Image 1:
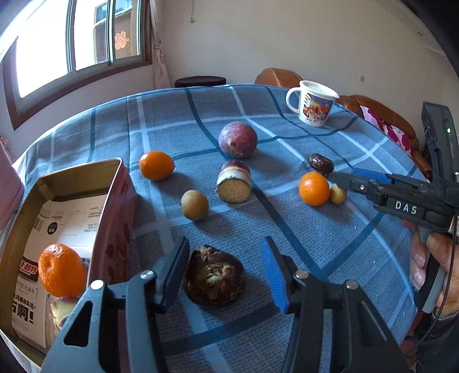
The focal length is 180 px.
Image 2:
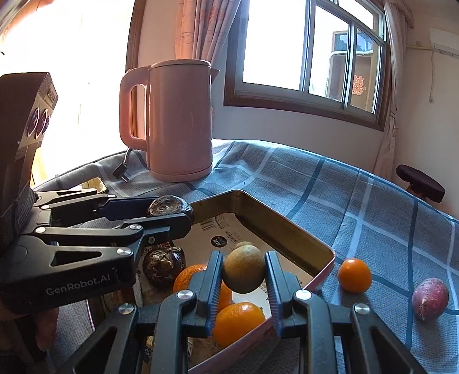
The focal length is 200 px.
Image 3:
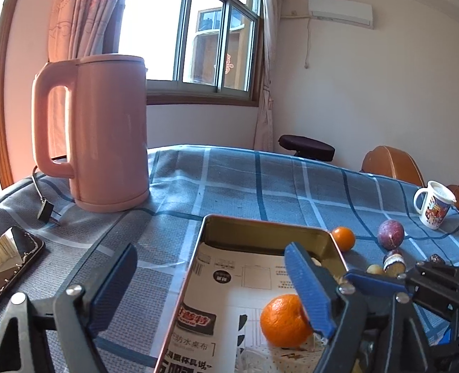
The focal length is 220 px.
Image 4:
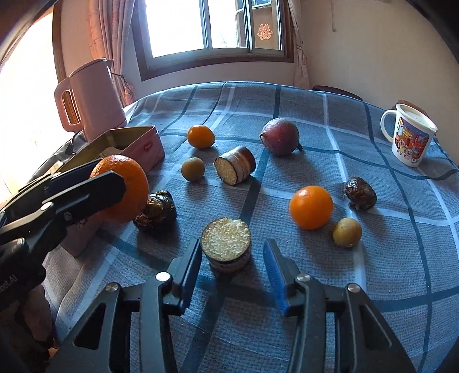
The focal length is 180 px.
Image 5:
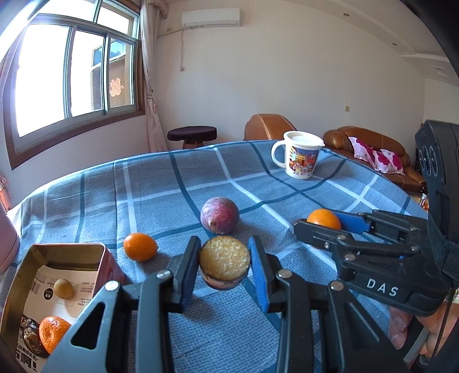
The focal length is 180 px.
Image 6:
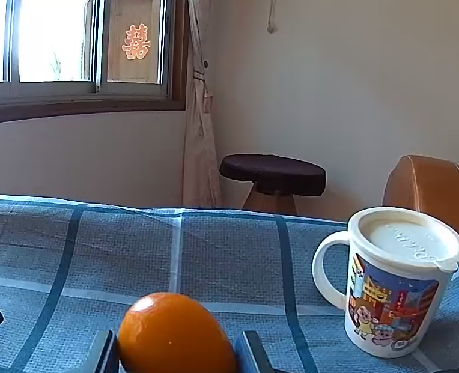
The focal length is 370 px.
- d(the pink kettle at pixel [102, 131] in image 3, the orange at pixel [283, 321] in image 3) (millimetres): 305
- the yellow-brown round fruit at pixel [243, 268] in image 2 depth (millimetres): 100
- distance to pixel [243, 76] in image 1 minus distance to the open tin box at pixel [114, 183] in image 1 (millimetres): 1841
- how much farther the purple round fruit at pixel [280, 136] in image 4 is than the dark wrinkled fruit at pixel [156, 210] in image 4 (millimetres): 58
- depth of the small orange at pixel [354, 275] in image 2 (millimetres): 154
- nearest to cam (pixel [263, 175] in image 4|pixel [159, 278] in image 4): pixel [159, 278] in image 4
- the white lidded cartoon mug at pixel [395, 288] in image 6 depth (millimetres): 238
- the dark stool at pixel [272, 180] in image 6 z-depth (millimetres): 1979
